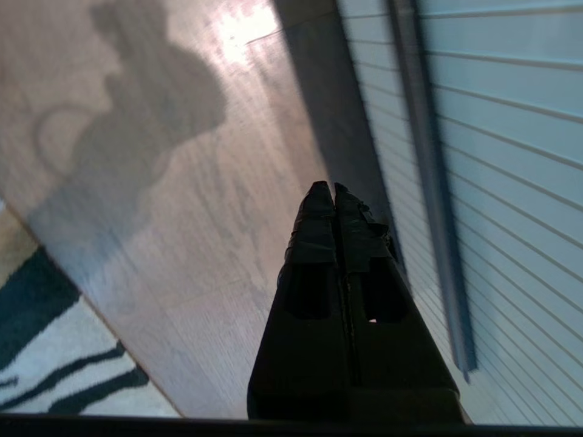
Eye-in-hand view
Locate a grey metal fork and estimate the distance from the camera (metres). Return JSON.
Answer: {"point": null, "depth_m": null}
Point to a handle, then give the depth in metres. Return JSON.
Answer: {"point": [427, 169], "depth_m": 0.287}
